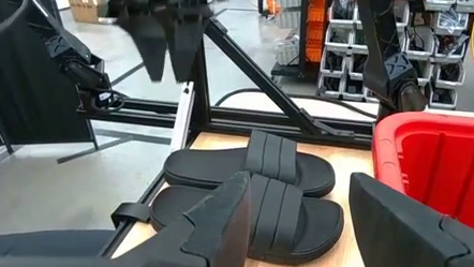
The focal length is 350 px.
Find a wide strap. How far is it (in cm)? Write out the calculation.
Location: (271, 150)
Edge pixels: (246, 149), (295, 163)
Apparent size = √((295 - 246)² + (163 - 149)²) = 51 px
Actual size ≈ 7.4 cm
Depth = focal length × actual size / apparent size = 350 × 7.4 / 51 = 50.8 cm
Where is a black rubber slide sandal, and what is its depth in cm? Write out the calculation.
Location: (195, 167)
Edge pixels: (170, 154), (332, 167)
Apparent size = √((332 - 170)² + (167 - 154)²) = 163 px
Actual size ≈ 25.8 cm
Depth = focal length × actual size / apparent size = 350 × 25.8 / 163 = 55.4 cm
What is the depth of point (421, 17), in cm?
201.4
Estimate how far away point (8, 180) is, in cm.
184.0
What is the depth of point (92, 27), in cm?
413.8
